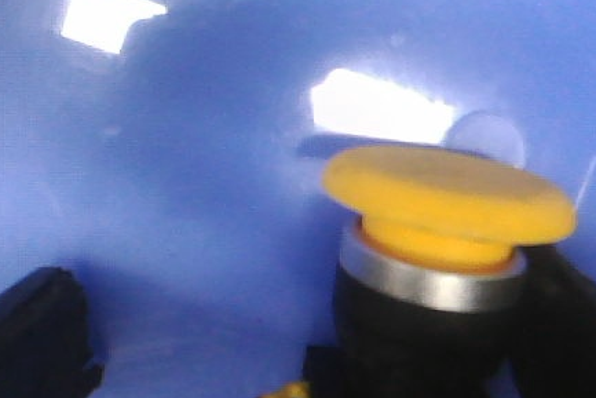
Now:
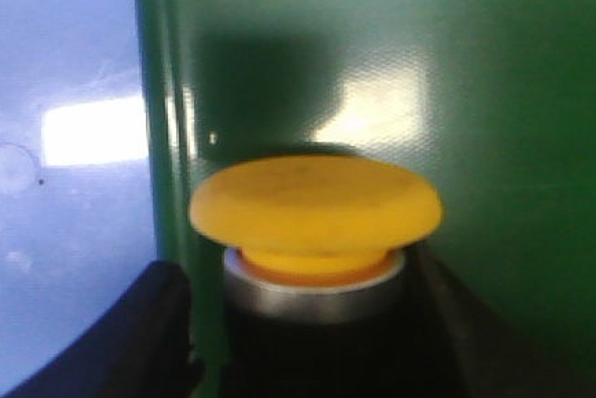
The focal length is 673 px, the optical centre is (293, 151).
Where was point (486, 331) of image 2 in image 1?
on the gripper
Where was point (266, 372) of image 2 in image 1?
moved
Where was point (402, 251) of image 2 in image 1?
on the gripper
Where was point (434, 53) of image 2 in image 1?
out of view
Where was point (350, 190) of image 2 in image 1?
moved
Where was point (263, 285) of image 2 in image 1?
moved
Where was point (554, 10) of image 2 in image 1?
out of view
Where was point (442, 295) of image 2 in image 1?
on the gripper
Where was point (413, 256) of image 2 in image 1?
on the gripper
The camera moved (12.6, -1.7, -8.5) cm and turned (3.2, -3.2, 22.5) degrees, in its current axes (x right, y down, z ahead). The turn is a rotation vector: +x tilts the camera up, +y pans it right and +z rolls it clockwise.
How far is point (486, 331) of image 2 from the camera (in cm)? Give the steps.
Same point in image 1: it moves with the camera, so can't triangulate
Depth ≈ 9.5 cm
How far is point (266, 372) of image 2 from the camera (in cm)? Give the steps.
Same point in image 1: it moved, so can't triangulate
Depth ≈ 10.8 cm
